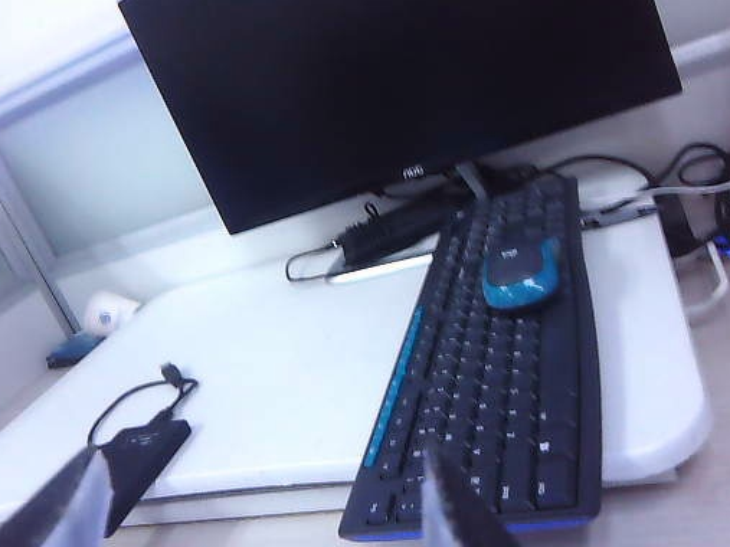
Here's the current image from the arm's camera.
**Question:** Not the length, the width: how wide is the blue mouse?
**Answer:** 0.053 meters

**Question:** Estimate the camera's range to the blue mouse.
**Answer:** 0.479 meters

